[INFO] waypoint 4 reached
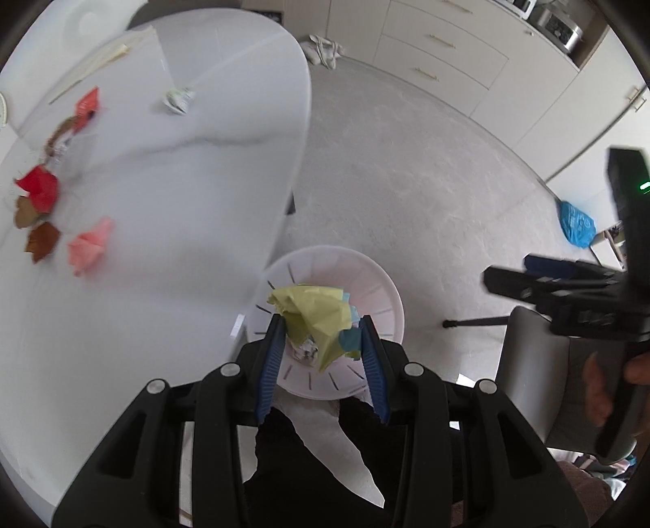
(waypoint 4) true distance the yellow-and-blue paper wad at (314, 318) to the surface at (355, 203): 1003 mm.
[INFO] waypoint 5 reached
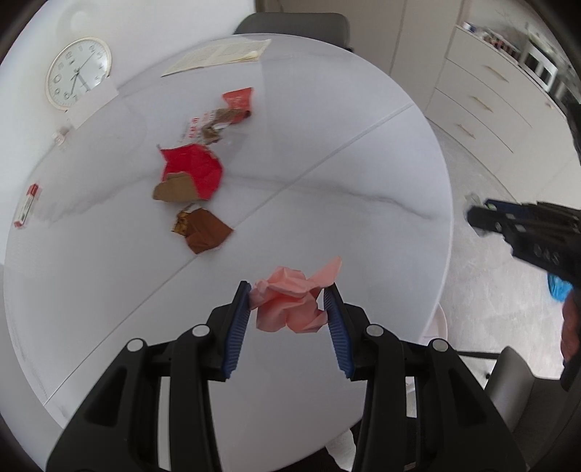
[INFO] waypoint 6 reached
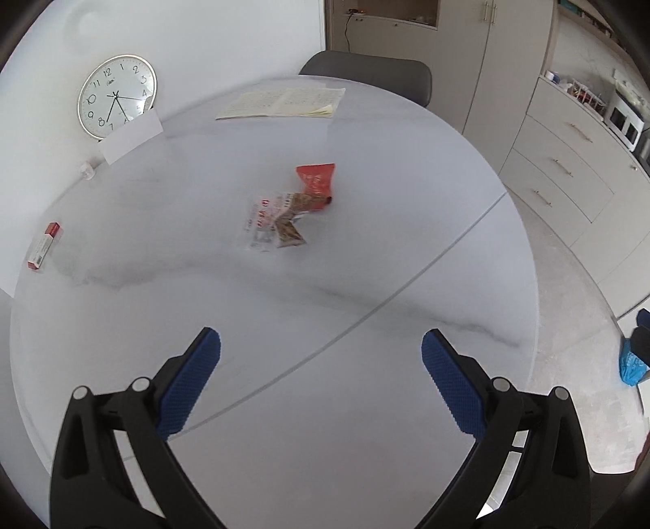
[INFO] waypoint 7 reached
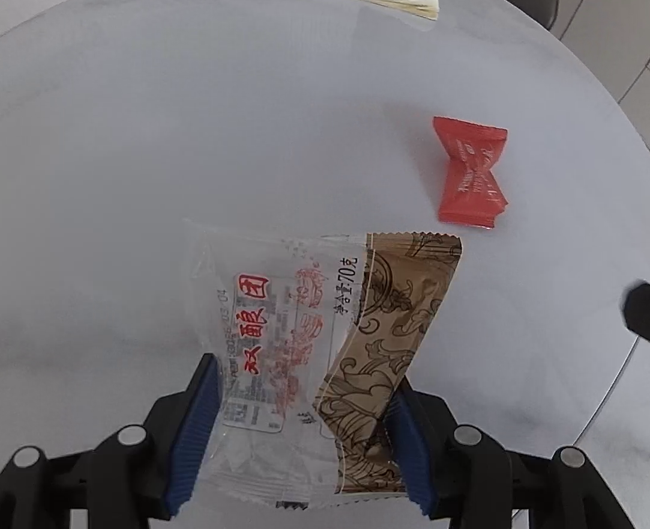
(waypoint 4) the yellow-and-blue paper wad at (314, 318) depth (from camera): 106 mm.
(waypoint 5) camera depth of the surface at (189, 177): 221 mm.
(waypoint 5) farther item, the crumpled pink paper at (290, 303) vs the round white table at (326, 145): The round white table.
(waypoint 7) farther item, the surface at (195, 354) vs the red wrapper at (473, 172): The red wrapper at (473, 172).
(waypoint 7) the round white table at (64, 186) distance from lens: 195 mm.
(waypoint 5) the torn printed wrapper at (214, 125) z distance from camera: 281 mm.
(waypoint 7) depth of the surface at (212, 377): 102 mm.
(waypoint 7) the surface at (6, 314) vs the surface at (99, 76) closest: The surface at (6, 314).
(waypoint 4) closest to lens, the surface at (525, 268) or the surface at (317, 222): The surface at (525, 268).
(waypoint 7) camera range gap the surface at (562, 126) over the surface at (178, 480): 237 mm.
